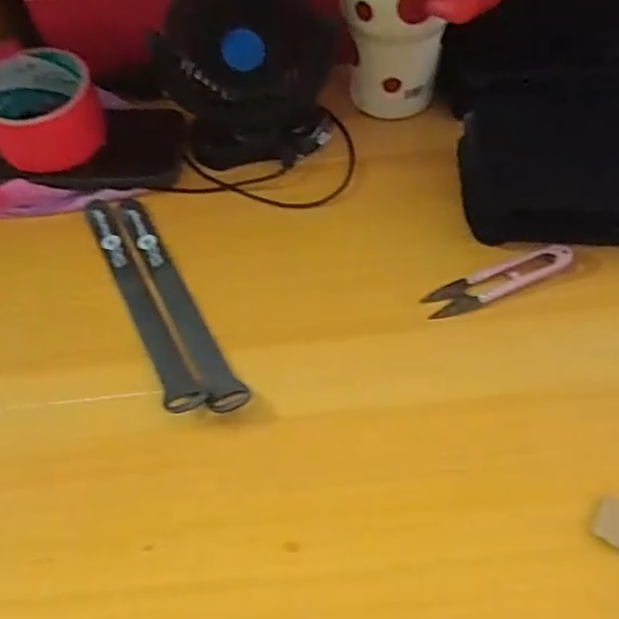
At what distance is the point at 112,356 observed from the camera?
0.540m

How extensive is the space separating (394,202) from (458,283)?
0.264ft

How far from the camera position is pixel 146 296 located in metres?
0.433

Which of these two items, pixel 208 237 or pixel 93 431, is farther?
pixel 208 237

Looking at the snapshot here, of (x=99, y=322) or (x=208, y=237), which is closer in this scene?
(x=208, y=237)

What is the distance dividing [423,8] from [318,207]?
151 millimetres

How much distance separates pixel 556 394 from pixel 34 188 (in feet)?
1.286

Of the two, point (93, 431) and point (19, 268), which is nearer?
point (93, 431)

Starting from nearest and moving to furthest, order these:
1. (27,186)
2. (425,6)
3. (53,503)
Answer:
(53,503) → (425,6) → (27,186)

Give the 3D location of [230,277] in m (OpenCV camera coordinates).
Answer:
(-0.056, -0.022, 0.438)

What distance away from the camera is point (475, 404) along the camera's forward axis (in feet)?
1.240

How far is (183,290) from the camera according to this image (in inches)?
17.13

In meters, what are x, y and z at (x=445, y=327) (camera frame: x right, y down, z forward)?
(0.088, 0.011, 0.407)

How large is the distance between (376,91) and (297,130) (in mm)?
68

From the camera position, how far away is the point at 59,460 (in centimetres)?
37.3

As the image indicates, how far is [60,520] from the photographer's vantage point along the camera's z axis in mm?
360

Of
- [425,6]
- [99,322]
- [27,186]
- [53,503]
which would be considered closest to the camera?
[53,503]

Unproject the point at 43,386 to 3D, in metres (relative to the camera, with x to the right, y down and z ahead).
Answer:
(-0.216, 0.062, 0.503)

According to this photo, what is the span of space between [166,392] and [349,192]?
0.662ft

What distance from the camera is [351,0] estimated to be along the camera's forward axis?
0.426 meters

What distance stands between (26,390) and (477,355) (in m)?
0.347

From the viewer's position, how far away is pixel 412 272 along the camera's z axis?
43.2cm

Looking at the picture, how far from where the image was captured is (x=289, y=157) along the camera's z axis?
48.5 centimetres
